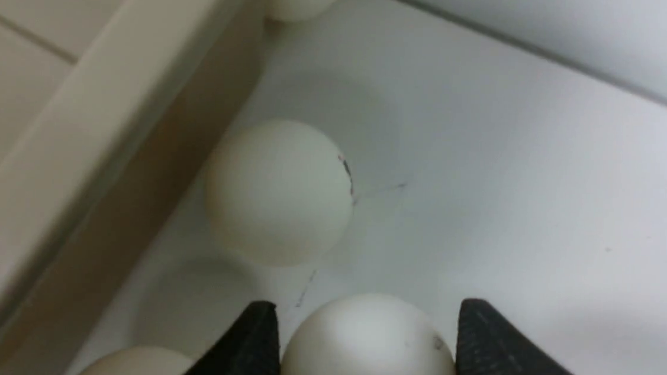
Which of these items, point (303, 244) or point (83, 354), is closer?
point (303, 244)

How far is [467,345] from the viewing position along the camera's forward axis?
4.11 inches

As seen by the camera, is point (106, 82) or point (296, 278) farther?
point (296, 278)

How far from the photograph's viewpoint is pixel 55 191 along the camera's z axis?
0.299 feet

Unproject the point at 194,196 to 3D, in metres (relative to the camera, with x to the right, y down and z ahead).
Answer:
(-0.049, 0.003, 0.190)

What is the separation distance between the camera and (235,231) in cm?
14.1

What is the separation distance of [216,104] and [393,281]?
78 millimetres

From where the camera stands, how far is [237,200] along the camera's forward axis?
14.1cm

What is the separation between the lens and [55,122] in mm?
93

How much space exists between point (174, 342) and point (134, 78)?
10.5 cm

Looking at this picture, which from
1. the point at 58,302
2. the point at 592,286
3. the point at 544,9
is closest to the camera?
the point at 58,302

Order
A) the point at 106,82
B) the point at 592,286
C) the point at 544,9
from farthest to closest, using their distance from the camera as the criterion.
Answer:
the point at 544,9
the point at 592,286
the point at 106,82

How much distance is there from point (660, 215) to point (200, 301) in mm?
150

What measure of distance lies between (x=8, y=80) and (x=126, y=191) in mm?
101

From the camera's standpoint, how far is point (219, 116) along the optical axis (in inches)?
6.80

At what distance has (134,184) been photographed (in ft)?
0.46

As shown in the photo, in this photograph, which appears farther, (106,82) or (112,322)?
(112,322)

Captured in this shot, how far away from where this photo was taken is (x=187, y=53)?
0.332ft

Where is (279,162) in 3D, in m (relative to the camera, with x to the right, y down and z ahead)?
(-0.014, -0.006, 0.142)

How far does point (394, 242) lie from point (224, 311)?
60mm

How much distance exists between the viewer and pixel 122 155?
0.10 meters

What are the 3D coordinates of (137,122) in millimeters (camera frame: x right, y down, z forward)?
(-35, -12, 97)

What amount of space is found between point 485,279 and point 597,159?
56 mm
